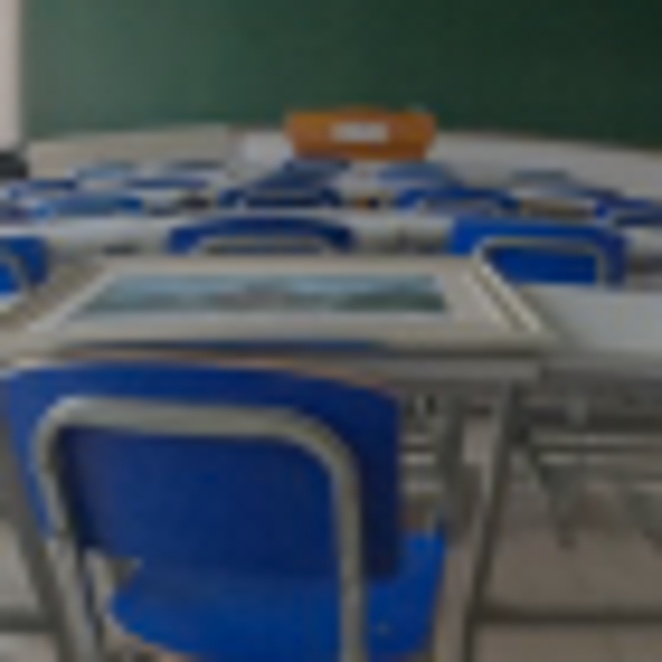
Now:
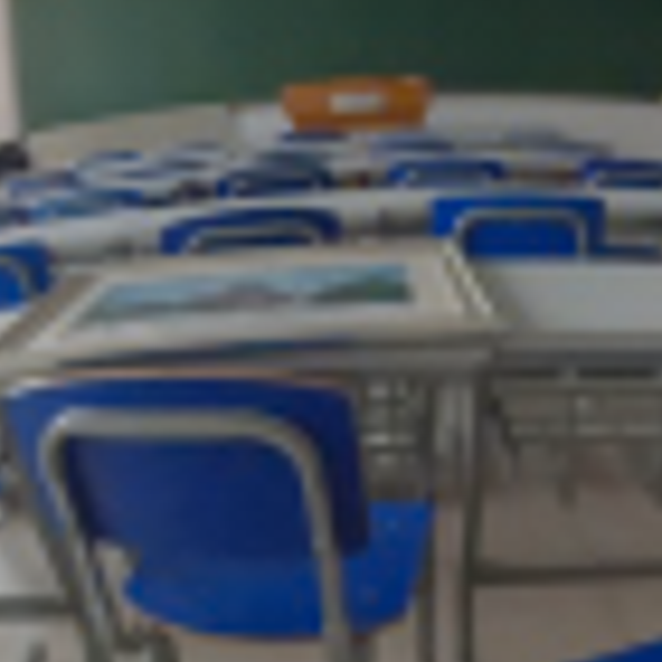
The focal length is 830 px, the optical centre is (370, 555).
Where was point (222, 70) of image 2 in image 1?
[227, 93]
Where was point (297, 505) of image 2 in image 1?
[324, 521]
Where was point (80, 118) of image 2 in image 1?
[82, 130]
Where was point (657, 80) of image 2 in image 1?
[661, 130]
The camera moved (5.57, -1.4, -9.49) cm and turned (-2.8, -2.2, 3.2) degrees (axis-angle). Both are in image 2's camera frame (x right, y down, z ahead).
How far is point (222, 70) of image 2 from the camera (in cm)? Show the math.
Match in image 1: (227, 93)
Lens distortion: too large to triangulate
Estimated depth ≈ 562.2 cm
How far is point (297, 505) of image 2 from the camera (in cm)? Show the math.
Match in image 1: (324, 521)
Lens distortion: small
Corrected for the turn = (324, 521) rotated by (2.8, 2.2, -3.2) degrees = (353, 482)
Disparity in x = 353 - 297 = 56 px
Pixels from centre = 353 - 370 = -17 px
Depth = (focal length · move right - pixels from centre · move ahead) / disparity = (830 · 5.57 - (-17) · (-9.49)) / 56 = (4623.1 - 161.33) / 56 = 4461.77 / 56 = 79.7 cm
